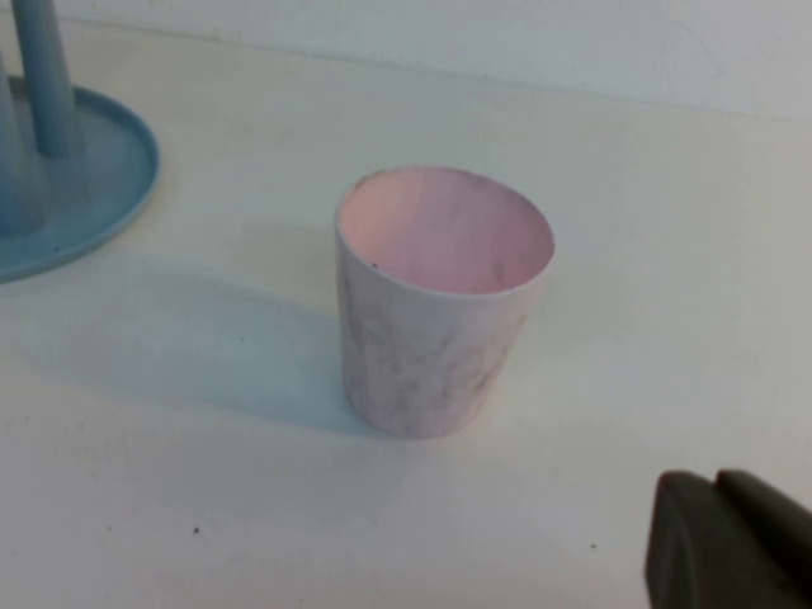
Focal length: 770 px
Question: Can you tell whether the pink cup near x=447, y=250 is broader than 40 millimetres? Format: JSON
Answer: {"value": true}

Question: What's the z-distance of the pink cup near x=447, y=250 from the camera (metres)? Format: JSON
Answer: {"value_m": 0.314}

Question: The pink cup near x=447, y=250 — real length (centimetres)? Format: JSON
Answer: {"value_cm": 10.3}

